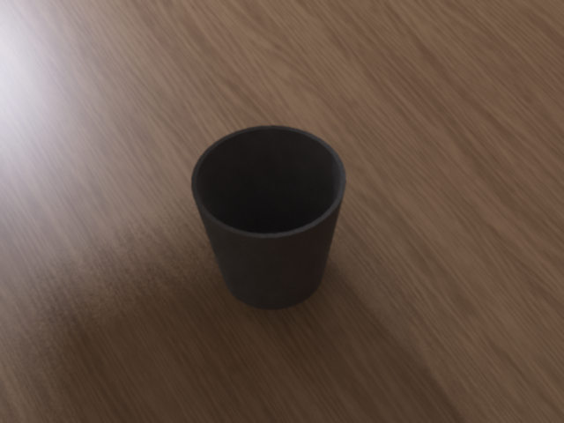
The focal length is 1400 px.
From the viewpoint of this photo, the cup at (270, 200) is 34.6in away.
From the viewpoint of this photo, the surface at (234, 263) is 32.4in away.
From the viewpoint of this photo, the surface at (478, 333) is 33.1in away.
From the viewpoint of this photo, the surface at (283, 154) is 33.7in away.
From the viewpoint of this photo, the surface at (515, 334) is 33.0in away.
